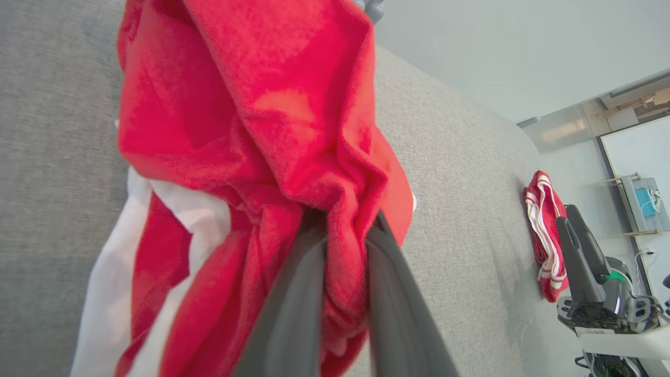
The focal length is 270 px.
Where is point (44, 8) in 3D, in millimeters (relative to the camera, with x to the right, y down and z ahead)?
(-144, -89, 118)

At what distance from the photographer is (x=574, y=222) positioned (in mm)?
307

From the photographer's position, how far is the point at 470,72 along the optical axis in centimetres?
80.5

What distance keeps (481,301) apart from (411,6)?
597 millimetres

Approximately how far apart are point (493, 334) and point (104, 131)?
1.223 ft

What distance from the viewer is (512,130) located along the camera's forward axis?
496 millimetres

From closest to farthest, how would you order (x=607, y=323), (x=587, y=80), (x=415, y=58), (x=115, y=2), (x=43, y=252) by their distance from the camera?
(x=43, y=252), (x=115, y=2), (x=607, y=323), (x=415, y=58), (x=587, y=80)

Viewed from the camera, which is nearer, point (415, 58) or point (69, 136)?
point (69, 136)

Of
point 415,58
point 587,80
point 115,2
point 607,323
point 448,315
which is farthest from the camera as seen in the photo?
point 587,80

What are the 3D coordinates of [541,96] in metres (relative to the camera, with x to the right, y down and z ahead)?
(0.737, -0.328, 0.939)

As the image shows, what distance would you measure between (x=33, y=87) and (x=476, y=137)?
43.3 centimetres

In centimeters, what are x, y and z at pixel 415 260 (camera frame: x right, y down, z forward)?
(6.8, 6.1, 23.3)

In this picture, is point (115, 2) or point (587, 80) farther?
point (587, 80)

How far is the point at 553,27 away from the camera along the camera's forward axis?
641 mm

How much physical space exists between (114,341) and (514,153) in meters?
0.558

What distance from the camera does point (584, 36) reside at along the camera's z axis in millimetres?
669

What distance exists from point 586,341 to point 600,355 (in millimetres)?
20

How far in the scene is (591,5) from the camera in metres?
0.579

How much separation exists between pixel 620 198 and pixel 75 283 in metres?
4.405

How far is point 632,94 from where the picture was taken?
321.4 cm

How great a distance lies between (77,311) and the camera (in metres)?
0.107

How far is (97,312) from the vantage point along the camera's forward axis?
11.0 centimetres

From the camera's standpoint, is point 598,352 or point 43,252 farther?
point 598,352
